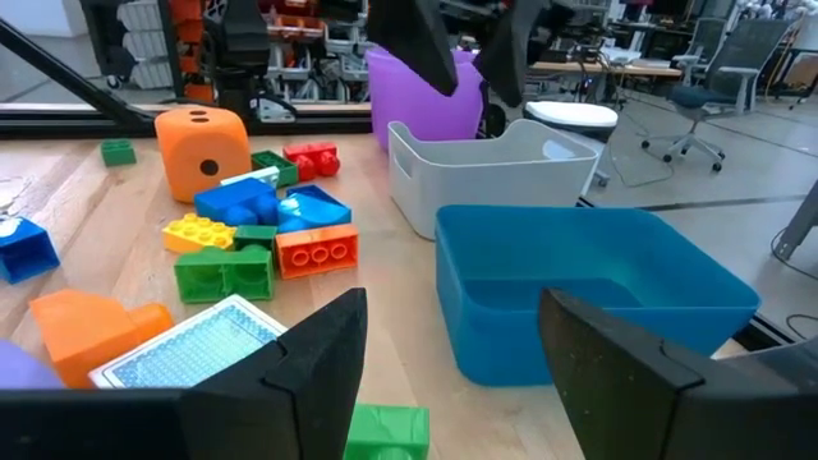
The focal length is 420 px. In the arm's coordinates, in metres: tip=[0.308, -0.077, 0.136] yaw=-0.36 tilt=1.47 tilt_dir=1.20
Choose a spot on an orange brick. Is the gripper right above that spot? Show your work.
Orange brick: pixel (320, 249)
Where the gripper would land: below the picture
Error right in the picture ≈ -0.077 m
Error up in the picture ≈ 0.202 m
Picture right, in the arm's axes = (cos(yaw), sin(yaw)) = (cos(-0.36), sin(-0.36)) = (0.936, -0.352)
Picture up, in the arm's axes = (-sin(yaw), cos(yaw)) = (0.352, 0.936)
Move = error right · picture right + error up · picture up = -0.077 · (0.936, -0.352) + 0.202 · (0.352, 0.936) = (-0.001, 0.216) m
Goal = tip + move = (0.308, -0.077) + (-0.001, 0.216) = (0.307, 0.139) m
Distance to move = √((-0.001)² + 0.216²) = 0.216 m
Lined up (within 0.02 m)? 0.216 ≥ 0.02, so no
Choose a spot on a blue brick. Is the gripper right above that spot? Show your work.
Blue brick: pixel (30, 257)
Where the gripper would land: below the picture
Error right in the picture ≈ -0.290 m
Error up in the picture ≈ 0.177 m
Picture right, in the arm's axes = (cos(yaw), sin(yaw)) = (cos(-0.36), sin(-0.36)) = (0.936, -0.352)
Picture up, in the arm's axes = (-sin(yaw), cos(yaw)) = (0.352, 0.936)
Move = error right · picture right + error up · picture up = -0.290 · (0.936, -0.352) + 0.177 · (0.352, 0.936) = (-0.209, 0.268) m
Goal = tip + move = (0.308, -0.077) + (-0.209, 0.268) = (0.099, 0.191) m
Distance to move = √((-0.209)² + 0.268²) = 0.340 m
Lined up (within 0.02 m)? 0.340 ≥ 0.02, so no
